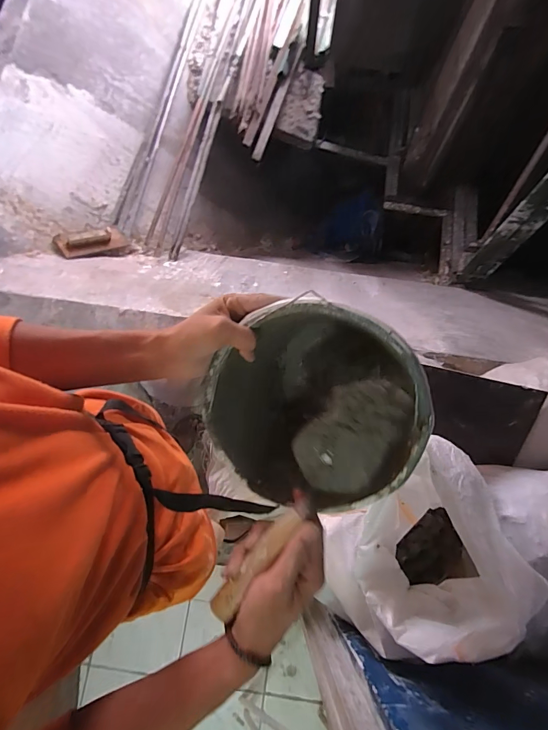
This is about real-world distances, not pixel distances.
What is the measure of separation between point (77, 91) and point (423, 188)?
5.466 feet

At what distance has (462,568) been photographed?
0.691m

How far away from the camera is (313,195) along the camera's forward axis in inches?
97.85

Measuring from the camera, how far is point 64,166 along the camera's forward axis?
151.2 centimetres

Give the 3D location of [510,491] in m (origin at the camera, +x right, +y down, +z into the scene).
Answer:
(0.473, 0.259, 0.745)

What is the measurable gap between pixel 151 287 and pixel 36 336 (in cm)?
97.9

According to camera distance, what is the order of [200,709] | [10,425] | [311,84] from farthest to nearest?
[311,84]
[200,709]
[10,425]

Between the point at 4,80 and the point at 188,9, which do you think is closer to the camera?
the point at 4,80

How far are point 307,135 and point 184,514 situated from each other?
223.8 centimetres

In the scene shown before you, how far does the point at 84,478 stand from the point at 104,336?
0.515 ft

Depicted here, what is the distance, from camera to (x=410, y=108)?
2.060m

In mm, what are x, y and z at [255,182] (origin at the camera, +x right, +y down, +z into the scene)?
(-115, -1064, 2357)

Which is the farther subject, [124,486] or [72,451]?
[124,486]

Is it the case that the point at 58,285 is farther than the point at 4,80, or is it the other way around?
the point at 4,80

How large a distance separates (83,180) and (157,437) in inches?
57.23

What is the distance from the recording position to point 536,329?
4.553 ft

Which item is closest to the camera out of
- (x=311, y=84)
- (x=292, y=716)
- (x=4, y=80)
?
(x=292, y=716)

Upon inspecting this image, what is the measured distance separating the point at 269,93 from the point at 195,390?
66.24 inches

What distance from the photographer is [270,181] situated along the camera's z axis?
2.423m

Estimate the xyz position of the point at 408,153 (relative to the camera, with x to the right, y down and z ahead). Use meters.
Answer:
(0.701, -1.095, 2.130)

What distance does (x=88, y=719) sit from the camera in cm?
29.0

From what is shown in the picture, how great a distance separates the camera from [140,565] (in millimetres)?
365

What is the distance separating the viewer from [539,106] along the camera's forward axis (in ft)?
5.441
